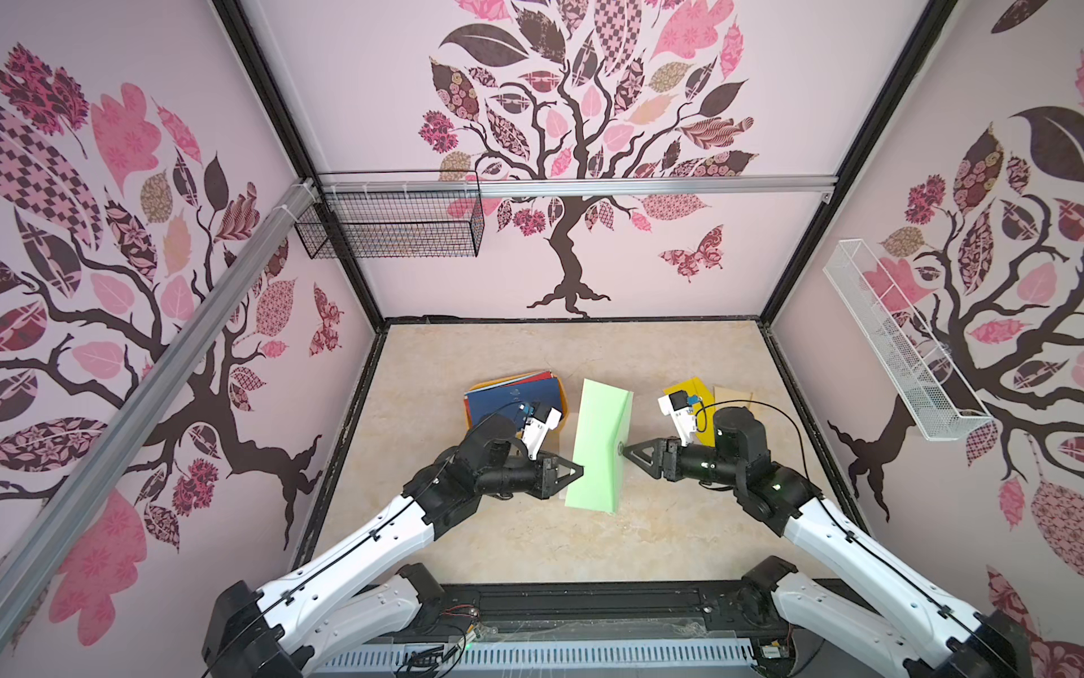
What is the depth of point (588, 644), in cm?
72.4
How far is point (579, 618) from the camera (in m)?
0.745
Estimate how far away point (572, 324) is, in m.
1.247
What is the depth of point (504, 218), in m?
1.050
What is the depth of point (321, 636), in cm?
48.9
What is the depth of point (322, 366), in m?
1.008
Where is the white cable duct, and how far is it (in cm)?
(660, 653), 71.5 cm
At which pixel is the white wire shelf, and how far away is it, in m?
(885, 324), 0.840 m
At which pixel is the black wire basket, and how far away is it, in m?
(328, 229), 1.000 m
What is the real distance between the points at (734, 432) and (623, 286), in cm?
69.8
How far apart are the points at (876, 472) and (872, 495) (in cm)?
5.4
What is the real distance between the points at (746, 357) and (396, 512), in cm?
100.0
